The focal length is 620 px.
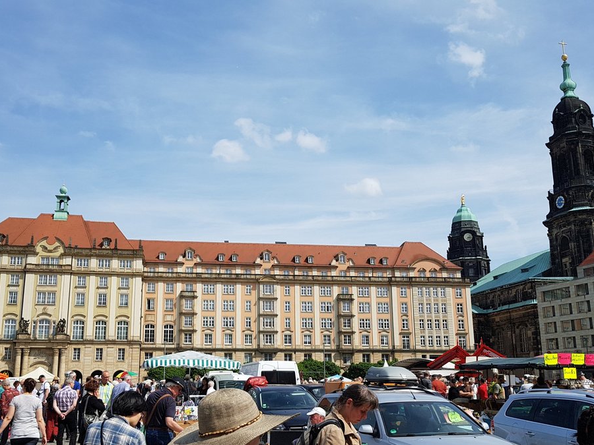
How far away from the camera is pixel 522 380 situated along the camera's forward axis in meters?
36.8

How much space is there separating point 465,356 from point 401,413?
84.7ft

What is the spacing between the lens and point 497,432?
1277cm

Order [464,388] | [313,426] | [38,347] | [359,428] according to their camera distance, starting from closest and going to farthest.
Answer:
[313,426], [359,428], [464,388], [38,347]

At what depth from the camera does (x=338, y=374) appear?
7388 centimetres

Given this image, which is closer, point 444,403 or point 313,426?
point 313,426

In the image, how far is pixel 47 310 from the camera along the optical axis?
74.9 m

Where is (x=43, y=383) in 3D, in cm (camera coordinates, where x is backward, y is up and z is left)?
(-2155, -570, 896)

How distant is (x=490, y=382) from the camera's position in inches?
1424

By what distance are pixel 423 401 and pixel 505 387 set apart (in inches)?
781

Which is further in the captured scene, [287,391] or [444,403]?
[287,391]

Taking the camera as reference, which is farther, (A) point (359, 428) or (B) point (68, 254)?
(B) point (68, 254)

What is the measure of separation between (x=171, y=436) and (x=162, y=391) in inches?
30.7

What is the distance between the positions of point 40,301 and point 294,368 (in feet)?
170

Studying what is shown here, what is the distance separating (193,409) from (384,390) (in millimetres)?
4603

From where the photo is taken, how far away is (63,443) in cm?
1688

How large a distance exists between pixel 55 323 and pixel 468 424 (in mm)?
72254

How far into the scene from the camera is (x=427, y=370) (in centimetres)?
3903

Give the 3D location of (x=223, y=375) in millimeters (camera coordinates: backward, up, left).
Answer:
(-30827, -7650, 3684)

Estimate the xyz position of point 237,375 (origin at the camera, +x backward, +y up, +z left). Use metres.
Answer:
(-31.11, -7.71, 2.98)

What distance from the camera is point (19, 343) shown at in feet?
235

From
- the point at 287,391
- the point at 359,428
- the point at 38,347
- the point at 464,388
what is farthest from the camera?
the point at 38,347

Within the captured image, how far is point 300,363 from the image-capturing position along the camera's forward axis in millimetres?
74544
